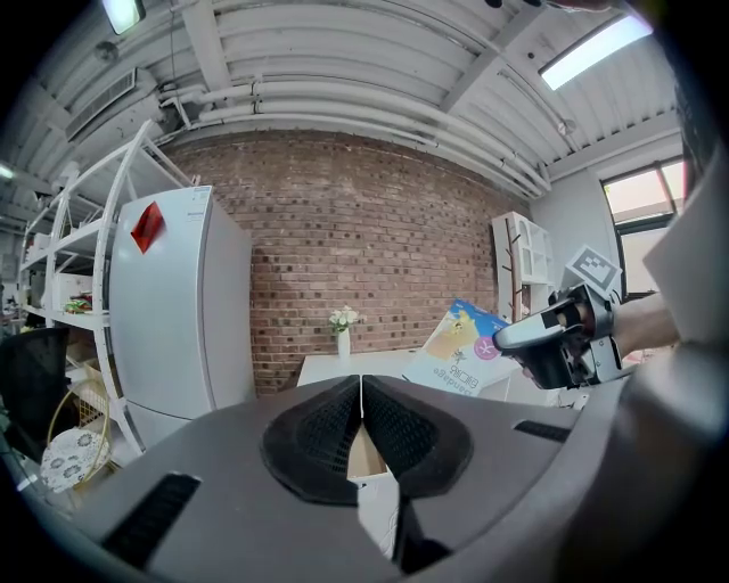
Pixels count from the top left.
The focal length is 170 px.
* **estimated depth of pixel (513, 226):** 132 cm
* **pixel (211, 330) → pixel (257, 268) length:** 60 cm
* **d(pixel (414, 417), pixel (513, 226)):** 207 cm
